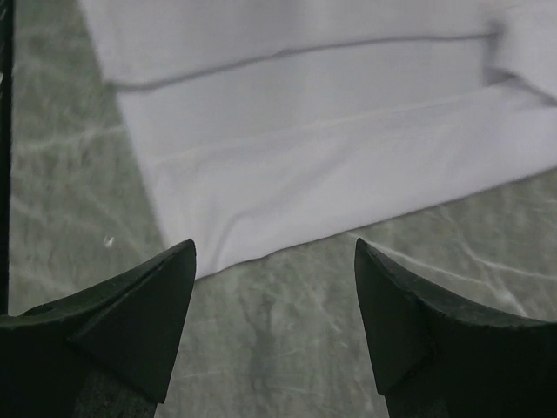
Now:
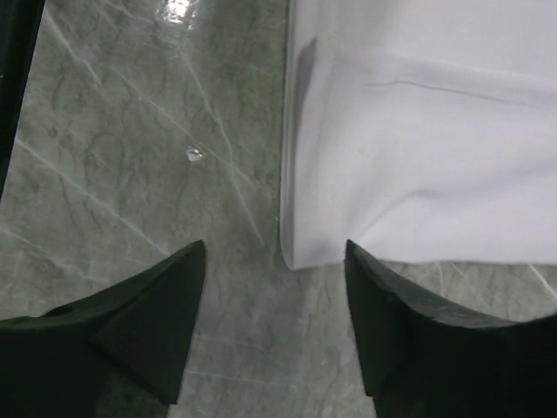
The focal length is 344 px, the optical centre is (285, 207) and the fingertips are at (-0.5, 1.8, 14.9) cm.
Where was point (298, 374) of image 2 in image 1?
[225, 360]
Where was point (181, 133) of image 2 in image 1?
[98, 233]
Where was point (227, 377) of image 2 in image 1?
[177, 377]
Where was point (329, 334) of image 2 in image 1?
[234, 325]
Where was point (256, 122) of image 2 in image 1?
[138, 212]
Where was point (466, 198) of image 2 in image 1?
[277, 208]
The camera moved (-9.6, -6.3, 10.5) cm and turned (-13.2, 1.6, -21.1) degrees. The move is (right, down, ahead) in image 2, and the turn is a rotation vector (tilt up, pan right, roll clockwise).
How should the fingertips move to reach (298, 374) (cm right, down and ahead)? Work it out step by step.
In image 1: (225, 360)
Lens distortion: small
With the camera's turn undone = (225, 360) rotated by (13.2, -1.6, 21.1) degrees = (185, 244)
Shift in y = 244 - 374 = -130 px
Pixels from centre = 244 - 207 = 37 px
Depth = (focal length * move down - pixels from centre * move ahead) / shift = (344 * (-6.3) - 37 * 10.5) / (-130) = (-2167.2 - 388.5) / (-130) = -2555.7 / (-130) = 19.7 cm
Right of the camera = (x - centre x) * depth / focal length = (298 - 285) * 19.7 / 344 = 0.7 cm
Down from the camera = (y - centre y) * depth / focal length = (374 - 207) * 19.7 / 344 = 9.6 cm
Offset = (right, down, depth) - fingertips = (0.7, 9.6, 19.7) - (-0.5, 1.8, 14.9) = (1.2, 7.8, 4.8) cm
Between the fingers? no
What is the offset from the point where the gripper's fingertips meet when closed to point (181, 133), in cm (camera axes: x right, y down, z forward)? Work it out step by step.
In image 1: (98, 233)
Lens distortion: small
With the camera's turn undone = (98, 233) rotated by (13.2, -1.6, 21.1) degrees = (97, 80)
Shift in x = 97 - 181 = -84 px
Pixels from centre = 97 - 285 = -188 px
Depth = (focal length * move right - pixels from centre * move ahead) / shift = (344 * (-9.6) - (-188) * 10.5) / (-84) = (-3302.4 - (-1974)) / (-84) = -1328.4 / (-84) = 15.8 cm
Right of the camera = (x - centre x) * depth / focal length = (181 - 285) * 15.8 / 344 = -4.8 cm
Down from the camera = (y - centre y) * depth / focal length = (133 - 207) * 15.8 / 344 = -3.4 cm
Offset = (right, down, depth) - fingertips = (-4.8, -3.4, 15.8) - (-0.5, 1.8, 14.9) = (-4.3, -5.2, 0.9) cm
Between the fingers? no
